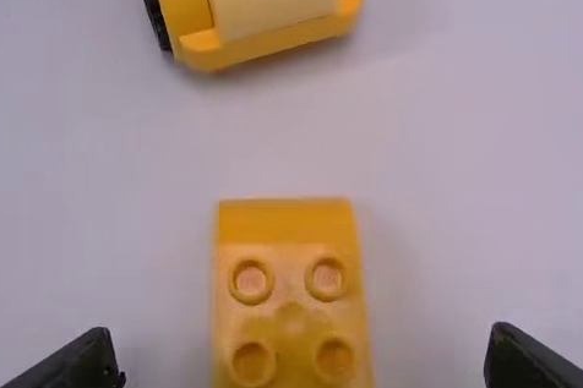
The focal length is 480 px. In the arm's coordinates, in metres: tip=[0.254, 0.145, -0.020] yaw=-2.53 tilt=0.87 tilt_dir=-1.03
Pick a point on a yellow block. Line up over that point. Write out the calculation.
Yellow block: pixel (293, 382)
Spot straight below the gripper: (302, 353)
Gap right in the picture ≈ -0.002 m
Gap up in the picture ≈ -0.006 m
Picture right, in the arm's axes = (cos(yaw), sin(yaw)) = (cos(-2.53), sin(-2.53)) = (-0.819, -0.574)
Picture up, in the arm's axes = (-sin(yaw), cos(yaw)) = (0.574, -0.819)
Move = gap right × picture right + gap up × picture up = -0.002 × (-0.819, -0.574) + (-0.006) × (0.574, -0.819) = (-0.002, 0.006) m
New position = tip + move = (0.254, 0.145) + (-0.002, 0.006) = (0.252, 0.151) m
Distance to move = √((-0.002)² + 0.006²) = 0.006 m
Lined up already (within 0.02 m)? 0.006 < 0.02, so yes
